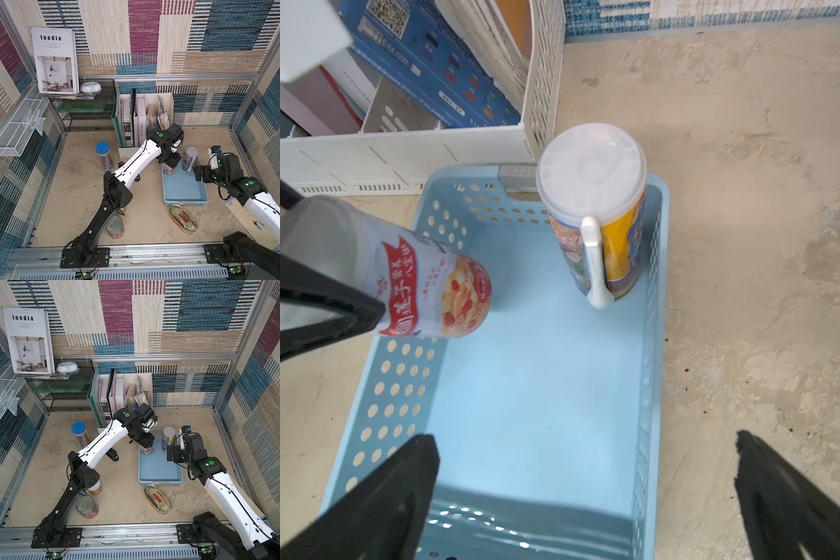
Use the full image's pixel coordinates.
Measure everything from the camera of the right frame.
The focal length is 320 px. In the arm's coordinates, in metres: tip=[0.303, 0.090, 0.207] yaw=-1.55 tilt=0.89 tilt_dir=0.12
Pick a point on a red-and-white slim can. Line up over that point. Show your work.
Red-and-white slim can: at (433, 291)
Going straight down, the gripper lands at: (612, 439)
Gap right in the image: about -0.105 m
Gap up in the image: about 0.080 m
Image right, in the arm's axes = (cos(yaw), sin(yaw)) = (cos(-1.55), sin(-1.55)) = (0.021, -1.000)
Image up, in the arm's axes = (-sin(yaw), cos(yaw)) = (1.000, 0.021)
Move = gap right * image right + gap up * image up = -0.105 * (0.021, -1.000) + 0.080 * (1.000, 0.021) = (0.078, 0.107) m
Goal = tip + move = (0.303, 0.090) + (0.078, 0.107) = (0.381, 0.197) m
Distance to move = sqrt(0.078^2 + 0.107^2) = 0.132 m
Lined up before the move (within 0.02 m)? 0.132 >= 0.02, so no
